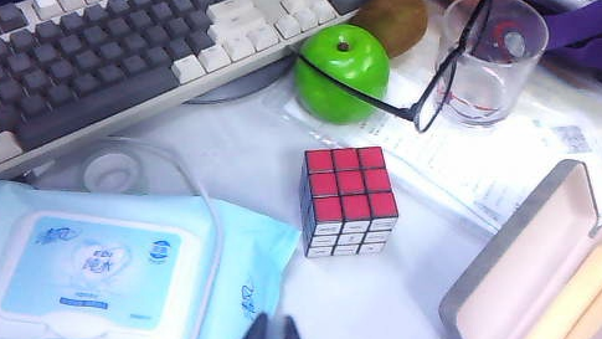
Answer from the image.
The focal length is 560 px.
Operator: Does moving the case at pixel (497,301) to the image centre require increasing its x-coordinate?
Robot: no
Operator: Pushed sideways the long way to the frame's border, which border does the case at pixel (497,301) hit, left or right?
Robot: left
